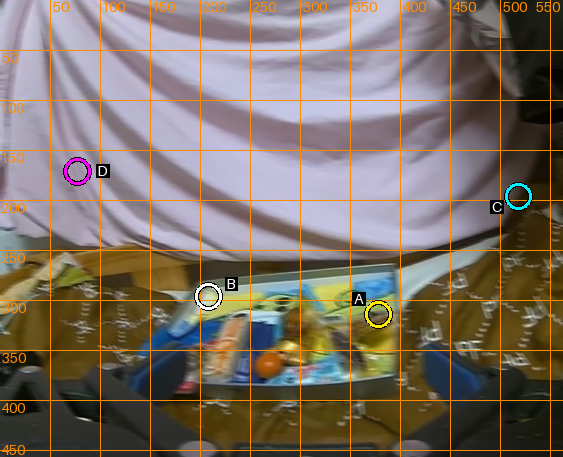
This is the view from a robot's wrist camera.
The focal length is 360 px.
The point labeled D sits 69.5 centimeters from the camera.
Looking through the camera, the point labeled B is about 64.6 centimeters away.
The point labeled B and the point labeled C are 58.4 centimeters apart.
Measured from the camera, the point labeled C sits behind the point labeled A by 14.2 centimeters.
